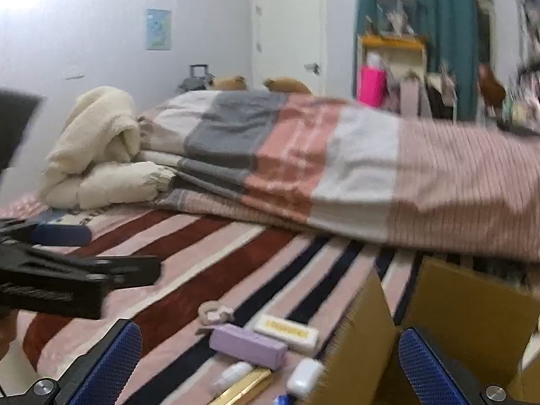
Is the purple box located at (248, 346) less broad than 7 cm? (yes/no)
yes
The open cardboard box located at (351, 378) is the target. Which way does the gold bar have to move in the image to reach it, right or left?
right
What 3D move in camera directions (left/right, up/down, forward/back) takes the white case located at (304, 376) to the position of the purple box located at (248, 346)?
left by 6.4 cm, up by 3.1 cm, forward by 2.1 cm
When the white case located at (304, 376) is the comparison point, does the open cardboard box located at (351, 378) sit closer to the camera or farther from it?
closer
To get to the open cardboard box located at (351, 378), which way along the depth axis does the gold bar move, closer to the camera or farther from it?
closer
